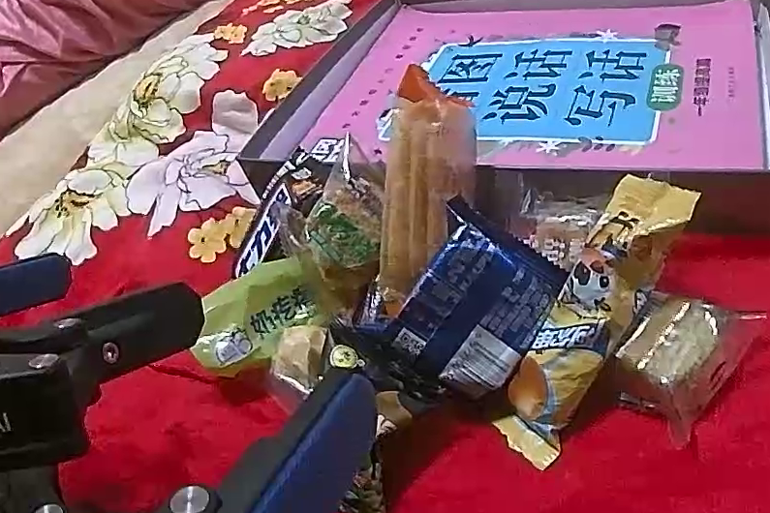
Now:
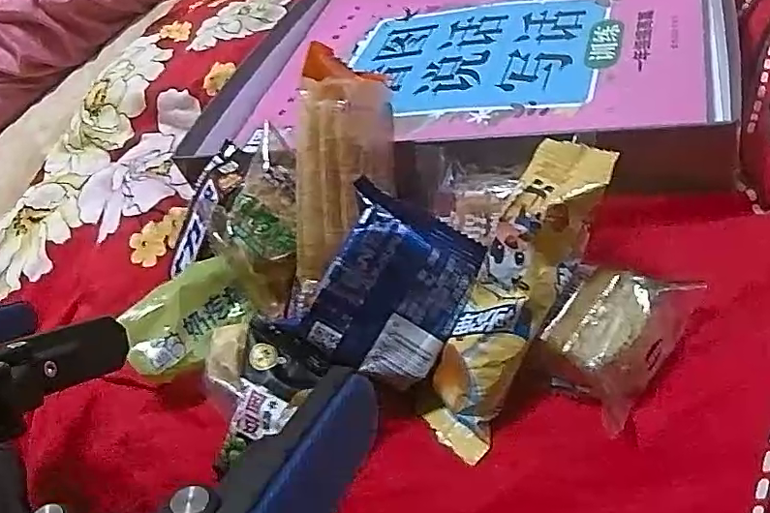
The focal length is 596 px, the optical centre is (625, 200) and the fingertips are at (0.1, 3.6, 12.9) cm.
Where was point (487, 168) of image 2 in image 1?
[563, 197]
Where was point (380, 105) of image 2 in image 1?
[467, 129]
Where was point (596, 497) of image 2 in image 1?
[654, 504]
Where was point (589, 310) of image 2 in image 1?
[662, 332]
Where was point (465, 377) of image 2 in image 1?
[543, 387]
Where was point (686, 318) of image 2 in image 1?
[745, 345]
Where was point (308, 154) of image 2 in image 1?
[399, 171]
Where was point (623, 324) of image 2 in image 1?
[693, 347]
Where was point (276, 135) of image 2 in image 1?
[356, 148]
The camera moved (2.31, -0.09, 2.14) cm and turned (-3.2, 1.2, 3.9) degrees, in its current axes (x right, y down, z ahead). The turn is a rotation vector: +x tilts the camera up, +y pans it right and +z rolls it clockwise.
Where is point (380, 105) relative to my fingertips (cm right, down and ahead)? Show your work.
Match in image 1: (467, 129)
Lens distortion: too large to triangulate
Estimated depth ≈ 22.1 cm
Right of the camera ≈ -9.8 cm
Down from the camera ≈ -3.8 cm
From the fingertips = (right, down, depth) − fingertips = (-9.8, -3.8, 22.1) − (0.1, 3.6, 12.9) = (-9.9, -7.4, 9.2) cm
Between the fingers? no
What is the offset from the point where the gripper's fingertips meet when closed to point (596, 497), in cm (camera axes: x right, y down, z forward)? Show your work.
Match in image 1: (654, 504)
Lens distortion: too large to triangulate
Estimated depth ≈ 17.0 cm
Right of the camera ≈ -0.9 cm
Down from the camera ≈ 9.3 cm
From the fingertips = (right, down, depth) − fingertips = (-0.9, 9.3, 17.0) − (0.1, 3.6, 12.9) = (-1.0, 5.7, 4.1) cm
Between the fingers? no
